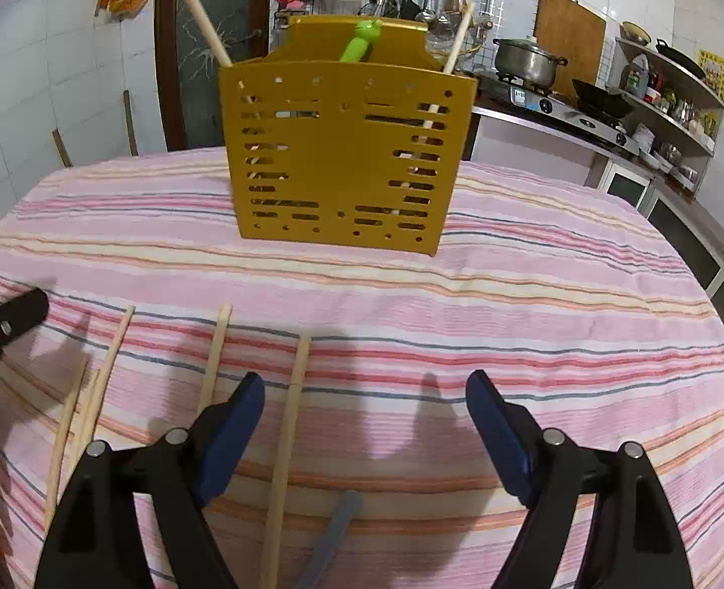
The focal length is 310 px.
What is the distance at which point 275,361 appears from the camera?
15.1 cm

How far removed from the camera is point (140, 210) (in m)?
0.239

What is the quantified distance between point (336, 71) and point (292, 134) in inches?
1.87

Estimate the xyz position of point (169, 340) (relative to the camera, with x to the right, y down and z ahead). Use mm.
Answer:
(-110, 27, 152)

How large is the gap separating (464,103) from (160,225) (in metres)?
0.252

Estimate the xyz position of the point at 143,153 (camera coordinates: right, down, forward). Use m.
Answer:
(-1.294, -0.822, 1.358)

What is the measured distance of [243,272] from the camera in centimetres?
19.4

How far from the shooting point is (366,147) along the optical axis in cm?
17.2

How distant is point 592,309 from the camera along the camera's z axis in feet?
0.625

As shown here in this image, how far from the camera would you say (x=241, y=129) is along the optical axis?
164 millimetres

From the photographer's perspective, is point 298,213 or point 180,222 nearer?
point 298,213

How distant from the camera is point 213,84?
1.161 meters

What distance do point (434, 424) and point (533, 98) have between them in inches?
43.60

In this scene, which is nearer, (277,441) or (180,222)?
(277,441)

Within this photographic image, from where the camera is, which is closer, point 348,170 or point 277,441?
point 277,441

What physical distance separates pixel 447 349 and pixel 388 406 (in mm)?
47

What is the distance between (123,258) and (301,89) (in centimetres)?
18.5

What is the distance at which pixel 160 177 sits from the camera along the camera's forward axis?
287 millimetres

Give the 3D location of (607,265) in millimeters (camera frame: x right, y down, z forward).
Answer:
(240, -27, 233)

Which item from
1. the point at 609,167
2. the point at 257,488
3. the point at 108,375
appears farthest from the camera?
the point at 609,167

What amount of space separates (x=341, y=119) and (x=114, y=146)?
1.763m

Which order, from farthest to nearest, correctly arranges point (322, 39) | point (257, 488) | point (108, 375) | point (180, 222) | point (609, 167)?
1. point (609, 167)
2. point (180, 222)
3. point (322, 39)
4. point (108, 375)
5. point (257, 488)

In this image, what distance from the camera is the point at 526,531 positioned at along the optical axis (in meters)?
0.042
